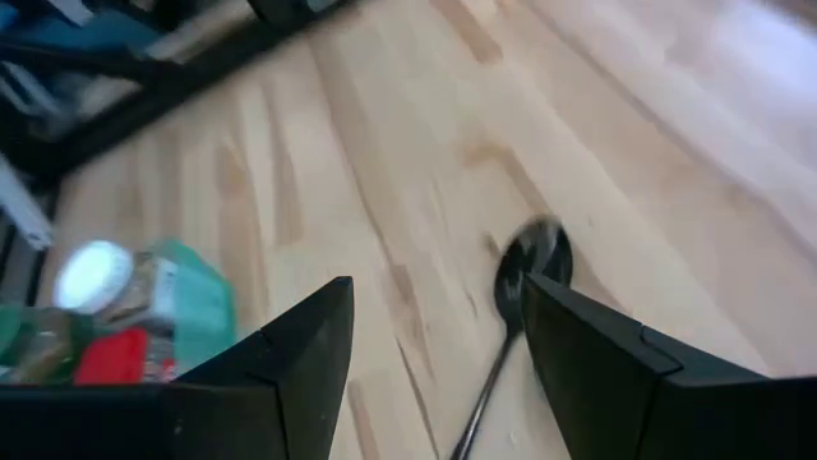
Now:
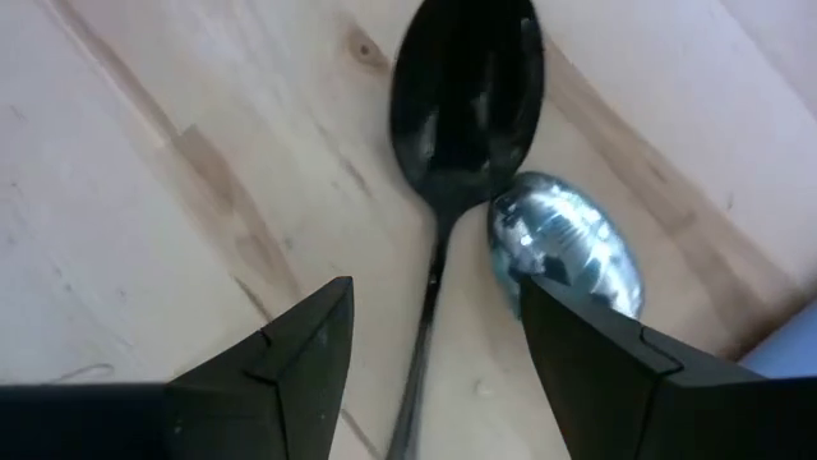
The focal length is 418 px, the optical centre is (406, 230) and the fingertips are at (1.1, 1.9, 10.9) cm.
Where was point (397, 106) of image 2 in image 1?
[499, 273]
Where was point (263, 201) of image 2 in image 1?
[423, 305]
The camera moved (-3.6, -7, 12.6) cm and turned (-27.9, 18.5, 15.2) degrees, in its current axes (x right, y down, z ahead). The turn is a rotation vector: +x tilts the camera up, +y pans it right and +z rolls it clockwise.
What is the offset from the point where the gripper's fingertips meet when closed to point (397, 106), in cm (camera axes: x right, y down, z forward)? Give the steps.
In image 1: (499, 273)
Lens distortion: small
With the camera's turn undone = (499, 273) rotated by (27.9, -18.5, -15.2) degrees = (343, 53)
Parallax in x = 343 - 397 = -54 px
Pixels from centre = 343 - 406 = -63 px
Depth = (focal length * move right - pixels from centre * move ahead) / parallax = (418 * (-3.6) - (-63) * 12.6) / (-54) = (-1504.8 - (-793.8)) / (-54) = -711 / (-54) = 13.2 cm
Right of the camera = (x - centre x) * depth / focal length = (397 - 406) * 13.2 / 418 = -0.3 cm
Down from the camera = (y - centre y) * depth / focal length = (106 - 230) * 13.2 / 418 = -3.9 cm
From the fingertips = (right, down, depth) - fingertips = (-0.3, -3.9, 13.2) - (1.1, 1.9, 10.9) = (-1.4, -5.8, 2.3) cm
If I closed now, would that point be between the fingertips? no
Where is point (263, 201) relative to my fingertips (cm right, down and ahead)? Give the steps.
In image 1: (423, 305)
Lens distortion: small
With the camera's turn undone = (423, 305) rotated by (27.9, -18.5, -15.2) degrees = (274, 108)
Parallax in y = 108 - 201 = -93 px
Pixels from centre = 108 - 230 = -122 px
Depth = (focal length * move down - pixels from centre * move ahead) / parallax = (418 * (-7) - (-122) * 12.6) / (-93) = (-2926 - (-1537.2)) / (-93) = -1388.8 / (-93) = 14.9 cm
Right of the camera = (x - centre x) * depth / focal length = (263 - 406) * 14.9 / 418 = -5.1 cm
Down from the camera = (y - centre y) * depth / focal length = (201 - 230) * 14.9 / 418 = -1.0 cm
From the fingertips = (right, down, depth) - fingertips = (-5.1, -1.0, 14.9) - (1.1, 1.9, 10.9) = (-6.2, -2.9, 4.0) cm
If I closed now, would that point be between the fingertips? no
